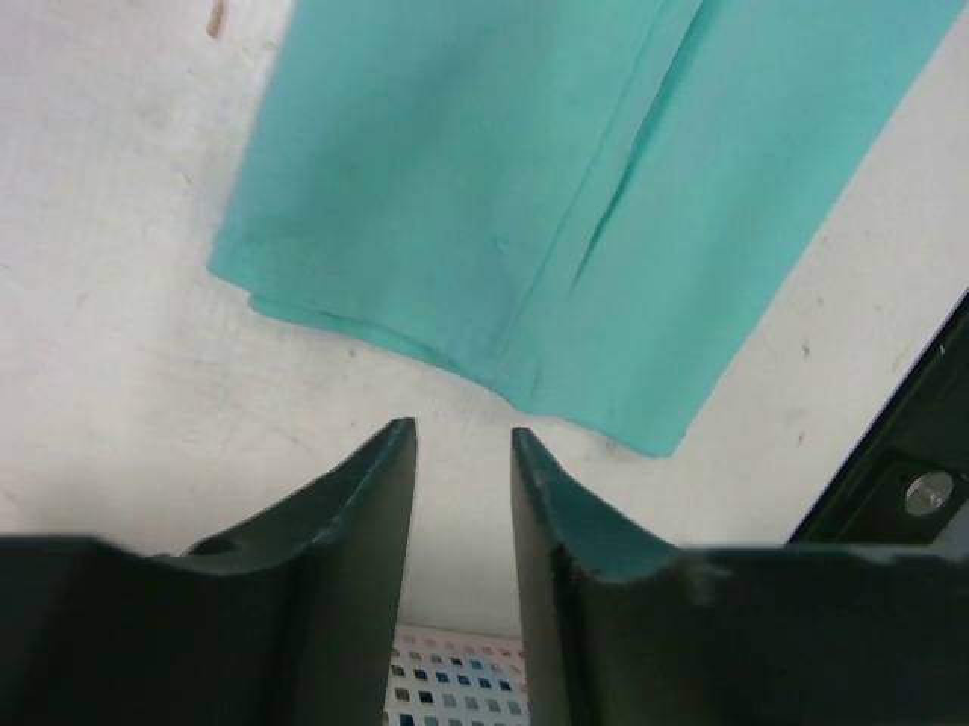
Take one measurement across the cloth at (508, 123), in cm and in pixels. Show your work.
True span ~ 22.5 cm
Opposite edges: (285, 45), (813, 230)
Span in pixels = sqrt((813 - 285)**2 + (230 - 45)**2) = 559 px
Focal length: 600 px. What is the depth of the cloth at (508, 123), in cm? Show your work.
Distance from the camera = focal length * true span / span in pixels = 600 * 22.5 / 559 = 24.2 cm
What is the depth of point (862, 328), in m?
0.287
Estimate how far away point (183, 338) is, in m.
0.229
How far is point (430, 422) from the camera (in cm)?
26.5
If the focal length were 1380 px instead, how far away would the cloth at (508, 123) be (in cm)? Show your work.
Distance from the camera = focal length * true span / span in pixels = 1380 * 22.5 / 559 = 55.5 cm
